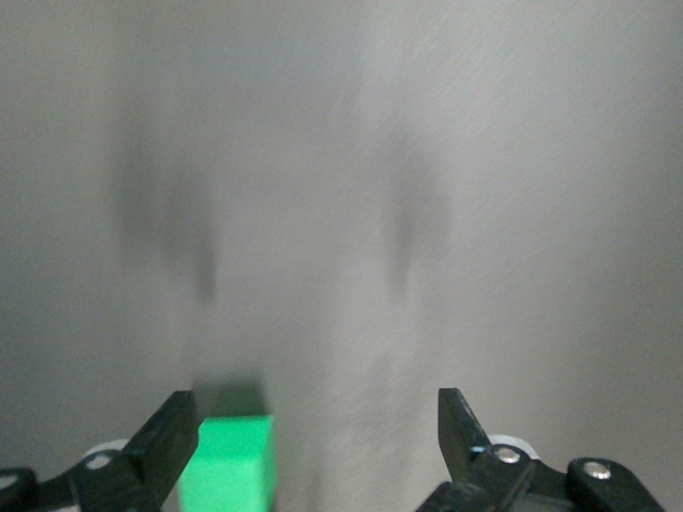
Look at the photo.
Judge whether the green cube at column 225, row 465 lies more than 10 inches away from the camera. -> No.
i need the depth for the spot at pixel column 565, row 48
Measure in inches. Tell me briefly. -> Estimated at 7.6 inches.
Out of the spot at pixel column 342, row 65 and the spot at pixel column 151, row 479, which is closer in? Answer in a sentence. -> It looks like the spot at pixel column 151, row 479 is nearer.
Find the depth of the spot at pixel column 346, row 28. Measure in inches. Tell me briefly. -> 7.4 inches from the camera.
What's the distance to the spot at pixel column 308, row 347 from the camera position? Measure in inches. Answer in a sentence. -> It's 8.2 inches away.
